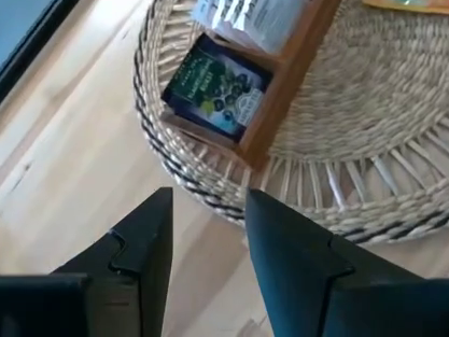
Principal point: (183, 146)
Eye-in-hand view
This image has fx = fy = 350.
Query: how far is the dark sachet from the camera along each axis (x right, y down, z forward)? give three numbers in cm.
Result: (2.5, -4.7, 28.5)
